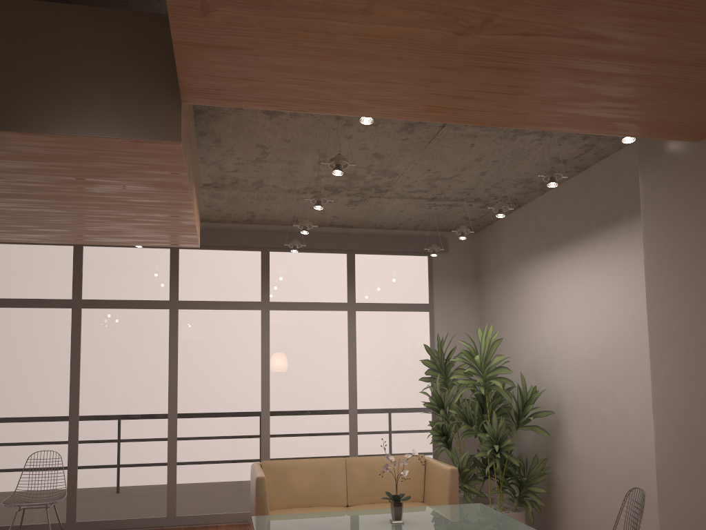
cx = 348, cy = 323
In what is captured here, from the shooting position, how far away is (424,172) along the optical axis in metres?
5.39

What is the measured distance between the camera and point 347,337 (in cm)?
721

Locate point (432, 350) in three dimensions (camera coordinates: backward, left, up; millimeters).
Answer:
(-7392, -1021, -325)

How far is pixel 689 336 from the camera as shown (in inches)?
126

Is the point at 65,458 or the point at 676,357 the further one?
the point at 65,458

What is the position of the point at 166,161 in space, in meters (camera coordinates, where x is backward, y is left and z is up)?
(-2.85, 0.85, 0.76)

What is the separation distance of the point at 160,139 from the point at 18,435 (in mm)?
5031

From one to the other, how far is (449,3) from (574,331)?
4106mm

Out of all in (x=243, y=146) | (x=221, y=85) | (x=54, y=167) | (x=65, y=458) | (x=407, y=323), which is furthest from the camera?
(x=407, y=323)

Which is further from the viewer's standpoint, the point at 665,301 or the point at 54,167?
the point at 665,301

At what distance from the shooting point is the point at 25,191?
10.7 ft

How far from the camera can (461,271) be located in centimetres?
758

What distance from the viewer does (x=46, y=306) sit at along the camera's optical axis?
21.5 ft

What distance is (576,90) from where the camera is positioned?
256 centimetres

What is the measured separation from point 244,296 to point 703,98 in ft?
17.0

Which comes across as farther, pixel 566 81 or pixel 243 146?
pixel 243 146

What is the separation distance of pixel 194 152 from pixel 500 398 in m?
3.95

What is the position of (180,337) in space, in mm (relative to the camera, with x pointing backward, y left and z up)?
(-6816, 1885, -153)

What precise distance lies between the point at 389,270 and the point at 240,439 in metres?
2.64

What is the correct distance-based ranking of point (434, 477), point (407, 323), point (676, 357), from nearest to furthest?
point (676, 357) < point (434, 477) < point (407, 323)

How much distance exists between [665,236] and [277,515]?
3268 mm

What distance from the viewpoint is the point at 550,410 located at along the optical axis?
5.92m

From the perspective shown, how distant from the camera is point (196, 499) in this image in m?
6.70
